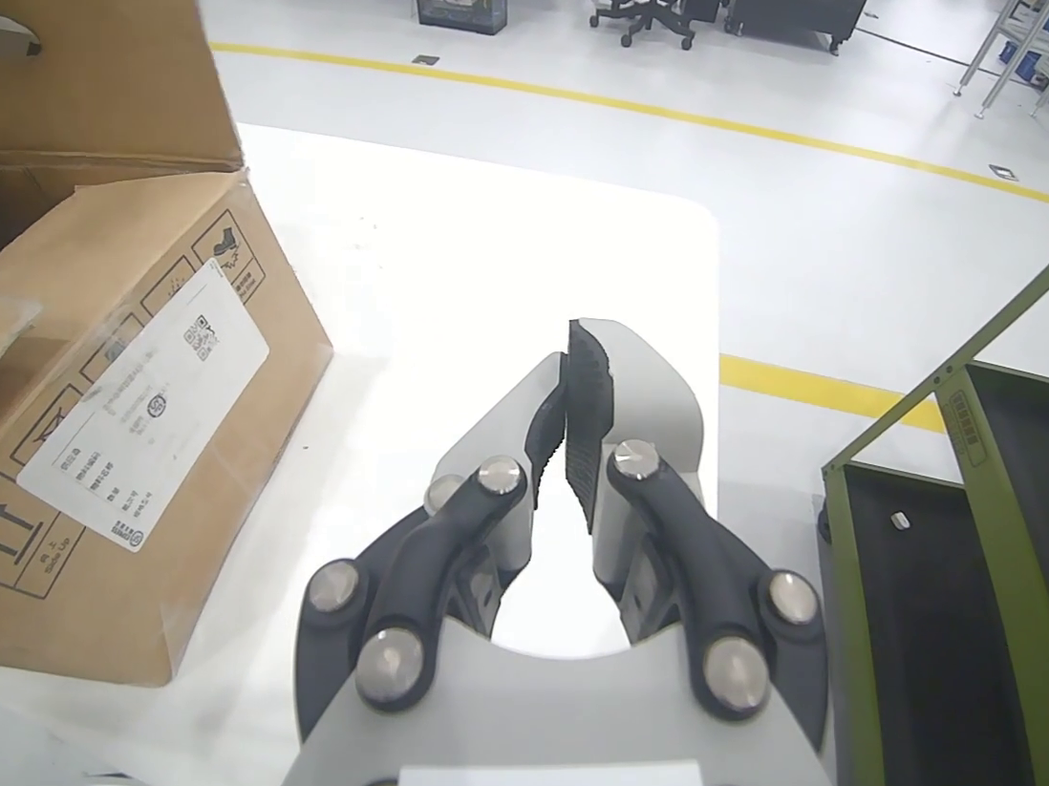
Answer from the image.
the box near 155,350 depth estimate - 21.8 cm
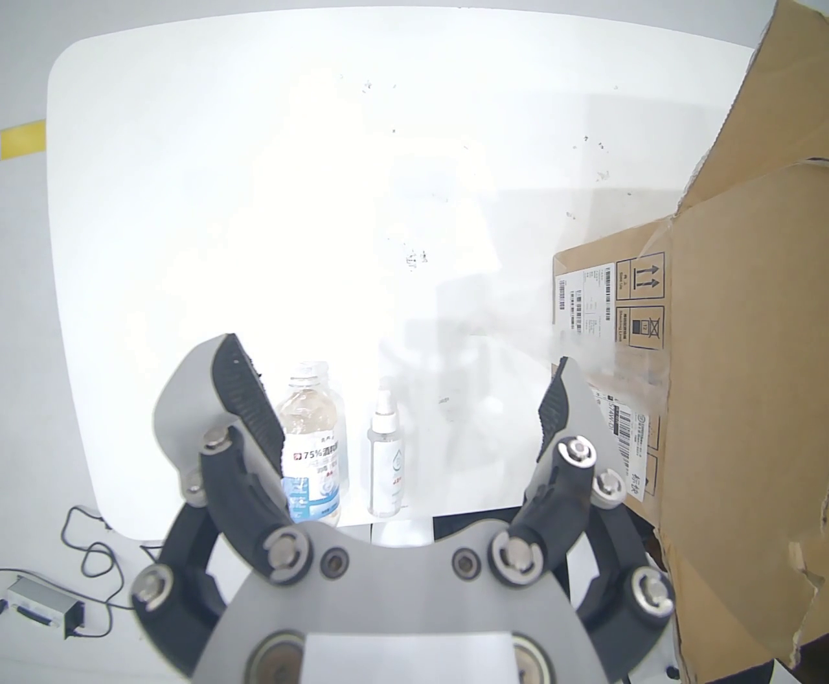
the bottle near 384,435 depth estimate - 33.7 cm
